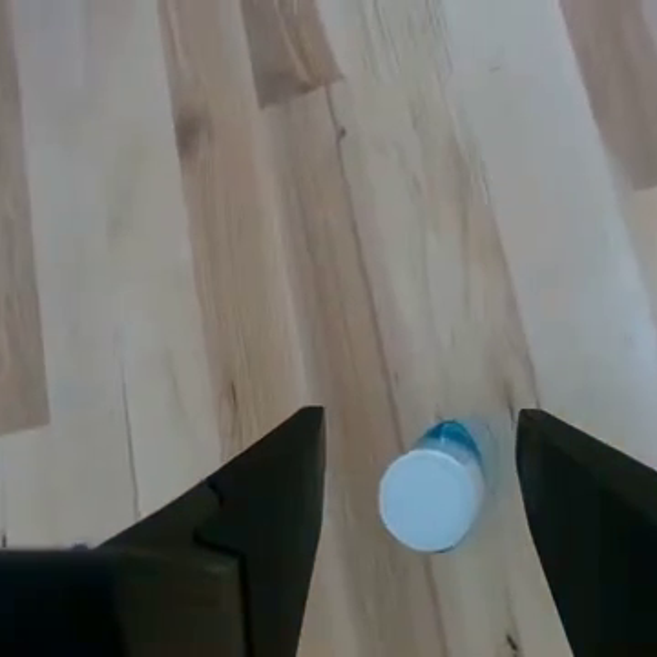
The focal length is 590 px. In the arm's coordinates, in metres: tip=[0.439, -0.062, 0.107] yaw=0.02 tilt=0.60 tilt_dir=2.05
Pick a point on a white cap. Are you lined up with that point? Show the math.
White cap: pixel (431, 482)
Spot straight below the gripper: (454, 432)
Error right in the image ≈ -0.003 m
Error up in the image ≈ -0.012 m
Image right, in the arm's axes = (cos(yaw), sin(yaw)) = (cos(0.02), sin(0.02)) = (1.000, 0.020)
Image up, in the arm's axes = (-sin(yaw), cos(yaw)) = (-0.020, 1.000)
Move = error right * image right + error up * image up = -0.003 * (1.000, 0.020) + (-0.012) * (-0.020, 1.000) = (-0.003, -0.012) m
New position = tip + move = (0.439, -0.062) + (-0.003, -0.012) = (0.436, -0.074) m
Distance to move = sqrt((-0.003)^2 + (-0.012)^2) = 0.012 m
Lined up (within 0.02 m)? 0.012 < 0.02, so yes
